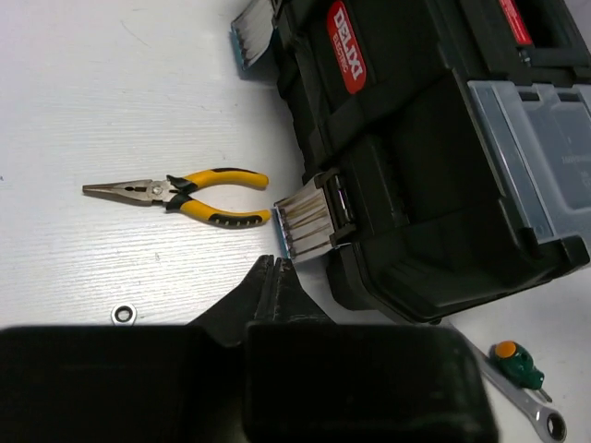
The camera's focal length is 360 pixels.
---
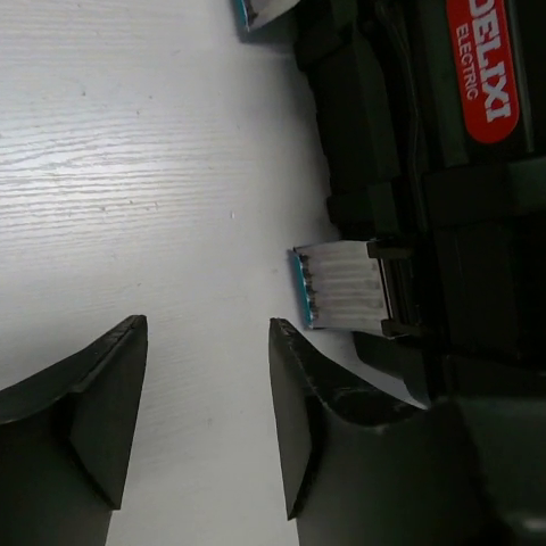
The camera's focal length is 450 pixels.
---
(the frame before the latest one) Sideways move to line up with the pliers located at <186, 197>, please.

8.9 cm to the left.

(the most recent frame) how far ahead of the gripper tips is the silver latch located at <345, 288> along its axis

10.7 cm.

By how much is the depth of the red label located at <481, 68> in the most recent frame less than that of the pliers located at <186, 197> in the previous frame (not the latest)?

12.4 cm.

